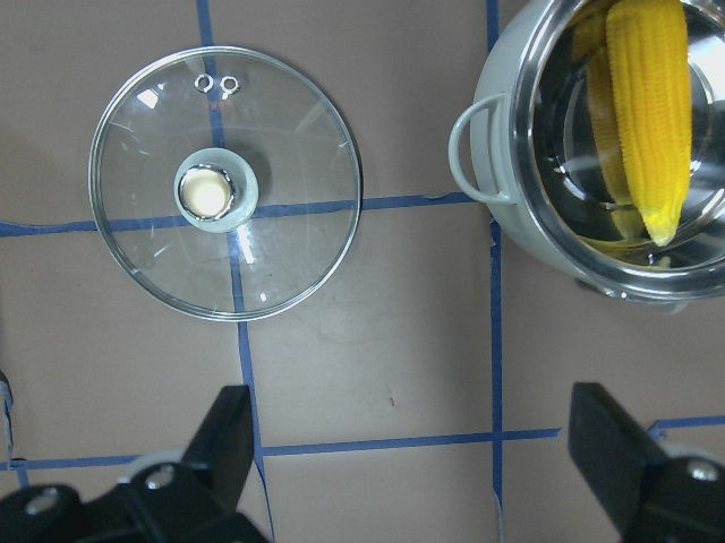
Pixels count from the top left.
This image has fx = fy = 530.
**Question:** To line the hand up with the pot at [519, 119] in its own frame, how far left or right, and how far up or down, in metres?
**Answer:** Right: 0.076 m, then up: 0.095 m

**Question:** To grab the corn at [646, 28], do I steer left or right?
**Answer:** Right

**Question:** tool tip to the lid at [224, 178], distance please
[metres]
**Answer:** 0.298 m

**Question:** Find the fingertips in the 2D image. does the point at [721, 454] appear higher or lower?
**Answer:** Lower

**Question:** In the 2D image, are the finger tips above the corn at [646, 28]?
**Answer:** No

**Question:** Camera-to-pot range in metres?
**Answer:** 0.332 m

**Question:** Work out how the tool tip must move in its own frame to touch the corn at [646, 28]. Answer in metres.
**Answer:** Right: 0.168 m, then up: 0.157 m, then forward: 0.238 m

